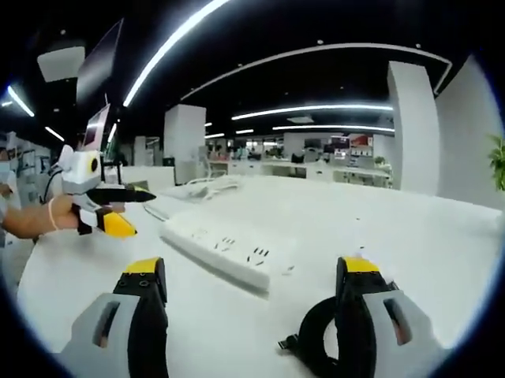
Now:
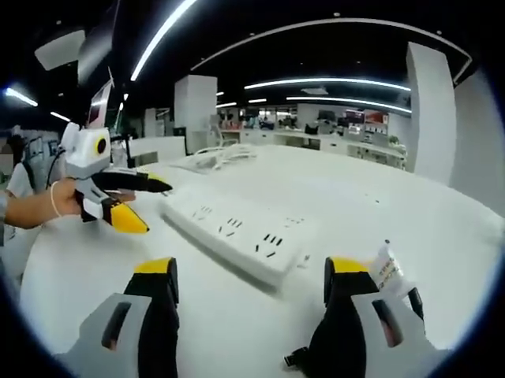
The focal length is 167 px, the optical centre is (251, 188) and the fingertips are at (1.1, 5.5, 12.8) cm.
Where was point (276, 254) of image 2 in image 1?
[264, 263]
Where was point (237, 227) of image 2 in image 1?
[231, 244]
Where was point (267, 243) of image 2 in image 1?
[256, 255]
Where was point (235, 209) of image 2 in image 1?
[227, 229]
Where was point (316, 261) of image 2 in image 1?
[299, 270]
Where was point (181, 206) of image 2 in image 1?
[179, 229]
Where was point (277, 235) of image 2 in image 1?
[264, 248]
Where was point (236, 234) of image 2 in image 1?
[230, 249]
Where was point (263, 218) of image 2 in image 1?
[252, 235]
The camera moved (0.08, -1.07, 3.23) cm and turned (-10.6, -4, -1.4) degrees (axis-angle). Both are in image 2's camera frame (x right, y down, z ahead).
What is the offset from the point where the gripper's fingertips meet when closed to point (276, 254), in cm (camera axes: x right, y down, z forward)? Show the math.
Match in image 1: (264, 263)
Lens distortion: small
With the camera's turn undone = (264, 263) rotated by (10.6, 4, 1.4) degrees = (273, 229)
Parallax in y = 229 - 254 = -25 px
Pixels from centre = 229 - 188 = 41 px
Depth = (focal length × move down - pixels from centre × move ahead) / parallax = (167 × (-1.07) - 41 × 3.23) / (-25) = (-178.69 - 132.43) / (-25) = -311.12 / (-25) = 12.4 cm
Right of the camera ≈ 2.0 cm
Down from the camera ≈ 5.3 cm
Offset = (right, down, depth) - fingertips = (2.0, 5.3, 12.4) - (1.1, 5.5, 12.8) = (0.9, -0.2, -0.4) cm
Would closing now pinch that exact spot? yes
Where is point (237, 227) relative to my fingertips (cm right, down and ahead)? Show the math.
Match in image 1: (231, 244)
Lens distortion: small
With the camera's turn undone = (231, 244) rotated by (10.6, 4, 1.4) degrees = (242, 211)
Parallax in y = 211 - 227 = -16 px
Pixels from centre = 211 - 188 = 23 px
Depth = (focal length × move down - pixels from centre × move ahead) / parallax = (167 × (-1.07) - 23 × 3.23) / (-16) = (-178.69 - 74.29) / (-16) = -252.98 / (-16) = 15.8 cm
Right of the camera = (x - centre x) × depth / focal length = (237 - 251) × 15.8 / 167 = -1.3 cm
Down from the camera = (y - centre y) × depth / focal length = (227 - 188) × 15.8 / 167 = 3.7 cm
Offset = (right, down, depth) - fingertips = (-1.3, 3.7, 15.8) - (1.1, 5.5, 12.8) = (-2.4, -1.8, 3.0) cm
Would closing now pinch that exact spot? no
